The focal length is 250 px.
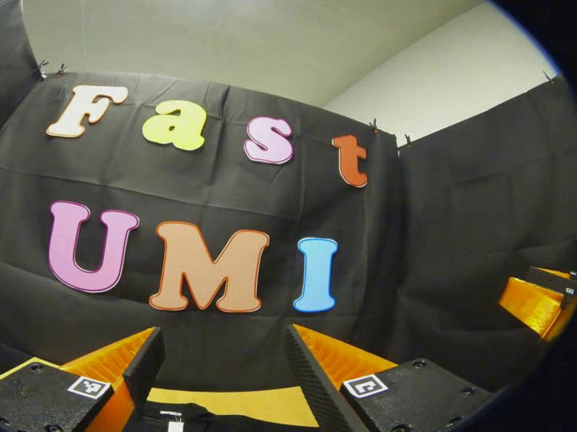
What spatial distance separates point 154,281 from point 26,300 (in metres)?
0.419

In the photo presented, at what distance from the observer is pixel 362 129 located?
104.0 centimetres

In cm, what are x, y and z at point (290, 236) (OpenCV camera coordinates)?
(0.9, 7.2, 77.7)

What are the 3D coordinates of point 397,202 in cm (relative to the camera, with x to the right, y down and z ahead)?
(42.9, -5.2, 88.8)

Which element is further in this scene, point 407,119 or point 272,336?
point 407,119

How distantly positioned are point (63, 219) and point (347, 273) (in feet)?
2.998

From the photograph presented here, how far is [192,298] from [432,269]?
2.518 feet

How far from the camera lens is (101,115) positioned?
2.032ft

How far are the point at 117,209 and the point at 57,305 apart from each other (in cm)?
38.0

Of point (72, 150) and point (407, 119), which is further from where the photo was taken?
point (407, 119)

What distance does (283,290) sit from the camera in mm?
725

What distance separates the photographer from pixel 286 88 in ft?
6.992

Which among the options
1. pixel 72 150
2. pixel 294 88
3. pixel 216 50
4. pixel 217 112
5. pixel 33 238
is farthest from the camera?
pixel 294 88

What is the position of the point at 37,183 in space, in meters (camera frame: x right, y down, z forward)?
(-0.765, -0.114, 0.459)

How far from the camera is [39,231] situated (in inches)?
17.05

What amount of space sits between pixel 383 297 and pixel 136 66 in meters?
2.581

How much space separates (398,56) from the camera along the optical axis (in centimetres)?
153.0

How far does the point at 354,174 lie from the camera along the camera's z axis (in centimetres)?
91.9

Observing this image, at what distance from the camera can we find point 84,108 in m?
0.595

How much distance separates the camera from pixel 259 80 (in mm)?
1992

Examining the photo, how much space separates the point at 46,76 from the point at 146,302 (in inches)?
48.85

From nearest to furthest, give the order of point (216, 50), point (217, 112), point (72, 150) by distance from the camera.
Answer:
point (72, 150) → point (217, 112) → point (216, 50)

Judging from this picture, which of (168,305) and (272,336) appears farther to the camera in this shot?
(272,336)
